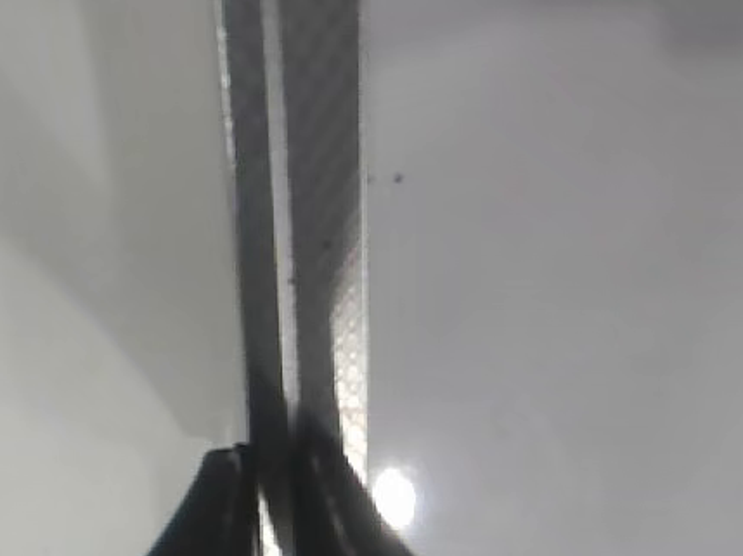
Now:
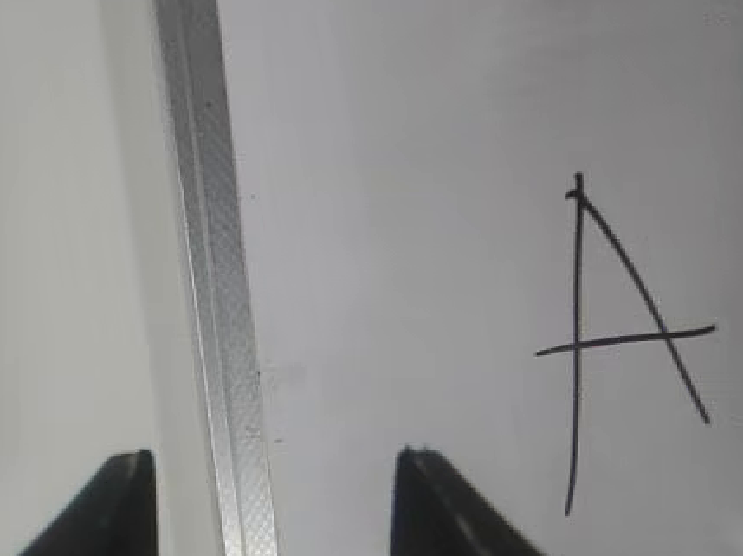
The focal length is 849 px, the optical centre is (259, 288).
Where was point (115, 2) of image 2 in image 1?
out of view
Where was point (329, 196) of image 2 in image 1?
[569, 150]
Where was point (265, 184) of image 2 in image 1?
[426, 119]
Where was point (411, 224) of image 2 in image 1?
[738, 215]
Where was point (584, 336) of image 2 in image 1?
out of view
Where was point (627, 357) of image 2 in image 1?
out of view
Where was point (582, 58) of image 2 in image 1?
out of view
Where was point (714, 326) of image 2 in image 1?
out of view
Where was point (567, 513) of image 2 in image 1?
out of view
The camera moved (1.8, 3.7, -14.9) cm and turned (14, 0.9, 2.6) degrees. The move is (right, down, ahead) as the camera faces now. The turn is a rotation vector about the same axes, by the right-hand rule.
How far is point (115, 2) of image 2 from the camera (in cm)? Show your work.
Same point in image 1: out of view, so can't triangulate
Estimated depth ≈ 25.3 cm
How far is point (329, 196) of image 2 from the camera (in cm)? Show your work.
Same point in image 1: (569, 150)
Lens distortion: small
With the camera's turn undone = (569, 150) rotated by (-14, -0.9, -2.6) degrees = (549, 346)
Disparity in x = 549 - 329 = 220 px
Pixels from centre = 549 - 259 = 290 px
Depth = (focal length × move right - pixels from centre × move ahead) / disparity = (849 × 1.8 - 290 × (-14.9)) / 220 = (1528.2 - (-4321)) / 220 = 5849.2 / 220 = 26.6 cm
